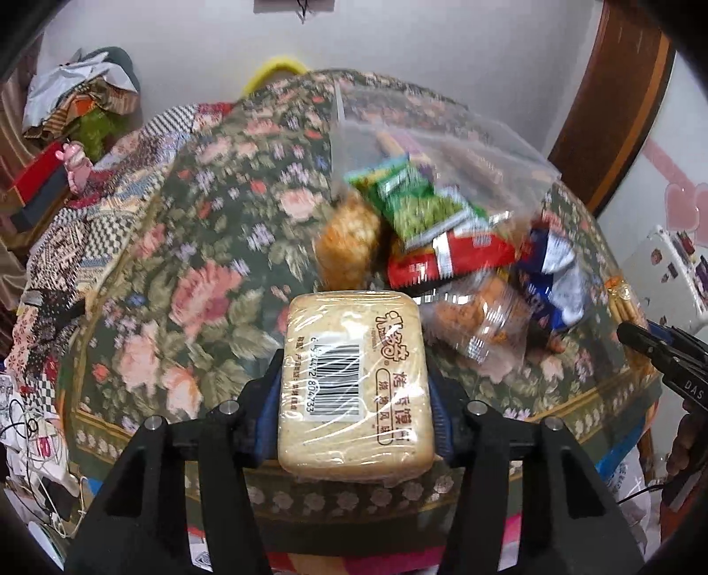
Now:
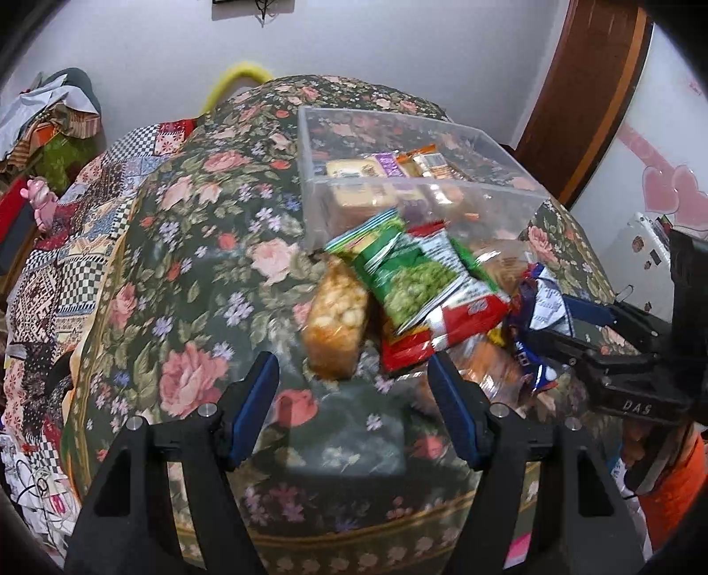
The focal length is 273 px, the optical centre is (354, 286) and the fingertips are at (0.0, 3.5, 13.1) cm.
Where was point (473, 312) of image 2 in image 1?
[478, 246]
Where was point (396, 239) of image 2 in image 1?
[406, 173]
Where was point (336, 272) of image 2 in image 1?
[354, 202]
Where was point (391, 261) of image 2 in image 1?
[402, 192]
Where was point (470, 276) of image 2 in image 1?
[475, 213]
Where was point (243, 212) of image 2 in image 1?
[275, 167]
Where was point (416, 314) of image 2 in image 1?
[422, 234]
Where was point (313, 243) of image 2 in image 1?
[337, 188]
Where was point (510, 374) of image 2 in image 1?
[518, 305]
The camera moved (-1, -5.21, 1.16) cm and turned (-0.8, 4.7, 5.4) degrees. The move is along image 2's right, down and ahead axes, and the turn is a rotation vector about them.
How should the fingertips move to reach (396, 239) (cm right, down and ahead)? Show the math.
Same point in image 1: (406, 173)
Lens distortion: too large to triangulate
Depth by eye ≈ 16.1 cm
Right of the camera = (x - centre x) × depth / focal length = (396 - 354) × 16.1 / 273 = 2.5 cm
Down from the camera = (y - centre y) × depth / focal length = (239 - 286) × 16.1 / 273 = -2.8 cm
From the fingertips = (right, down, depth) - fingertips = (2.5, -2.8, 16.1) - (0.0, 3.5, 13.1) = (2.5, -6.3, 3.0) cm
Between the fingers? no
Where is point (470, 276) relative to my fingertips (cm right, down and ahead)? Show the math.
Same point in image 1: (475, 213)
Lens distortion: too large to triangulate
Depth by eye ≈ 16.6 cm
Right of the camera ≈ 7.5 cm
Down from the camera ≈ -0.6 cm
From the fingertips = (right, down, depth) - fingertips = (7.5, -0.6, 16.6) - (0.0, 3.5, 13.1) = (7.5, -4.1, 3.5) cm
Between the fingers? no
